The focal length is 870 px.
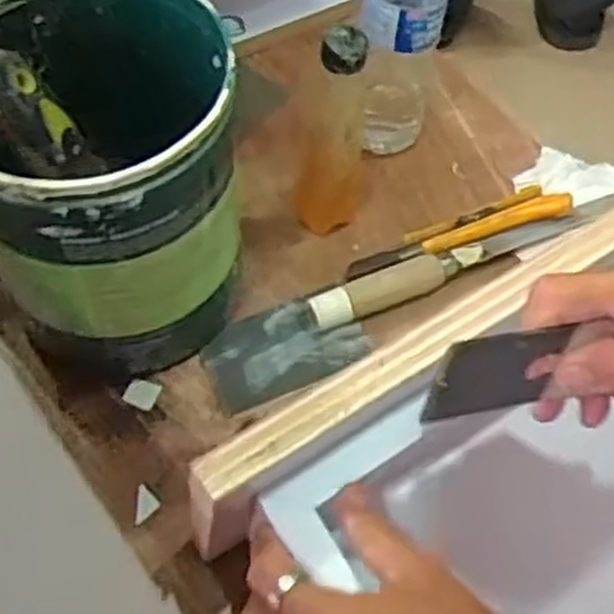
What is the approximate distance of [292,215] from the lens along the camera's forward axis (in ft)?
2.299

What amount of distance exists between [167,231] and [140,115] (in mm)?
149

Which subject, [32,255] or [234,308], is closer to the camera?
[32,255]

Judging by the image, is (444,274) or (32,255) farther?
(444,274)

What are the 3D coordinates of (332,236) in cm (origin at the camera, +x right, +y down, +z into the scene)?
(2.0, -5.6, 69.4)

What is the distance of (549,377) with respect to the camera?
40.8cm

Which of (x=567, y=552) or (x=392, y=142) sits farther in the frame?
(x=392, y=142)

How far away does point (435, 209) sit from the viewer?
71.6cm

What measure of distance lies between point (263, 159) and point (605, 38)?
0.888 meters

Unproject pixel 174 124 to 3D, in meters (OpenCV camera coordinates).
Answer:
(-0.095, -0.130, 0.617)

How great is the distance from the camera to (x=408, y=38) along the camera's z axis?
62.5 cm

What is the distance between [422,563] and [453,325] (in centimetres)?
11.2

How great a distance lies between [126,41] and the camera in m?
0.566

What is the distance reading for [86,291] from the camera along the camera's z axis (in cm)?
51.5

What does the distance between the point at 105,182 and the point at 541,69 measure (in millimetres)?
1068

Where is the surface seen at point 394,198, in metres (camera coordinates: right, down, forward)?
(0.073, -0.091, 0.720)

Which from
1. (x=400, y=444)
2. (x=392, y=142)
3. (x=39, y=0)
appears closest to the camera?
(x=400, y=444)

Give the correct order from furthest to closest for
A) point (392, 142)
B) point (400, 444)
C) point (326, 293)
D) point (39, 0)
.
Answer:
point (392, 142) → point (326, 293) → point (39, 0) → point (400, 444)

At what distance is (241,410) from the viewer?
620 millimetres

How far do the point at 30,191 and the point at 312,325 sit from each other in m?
0.271

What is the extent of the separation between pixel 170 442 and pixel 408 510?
6.74 inches

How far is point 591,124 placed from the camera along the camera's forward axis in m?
1.319

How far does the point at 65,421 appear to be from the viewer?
611mm
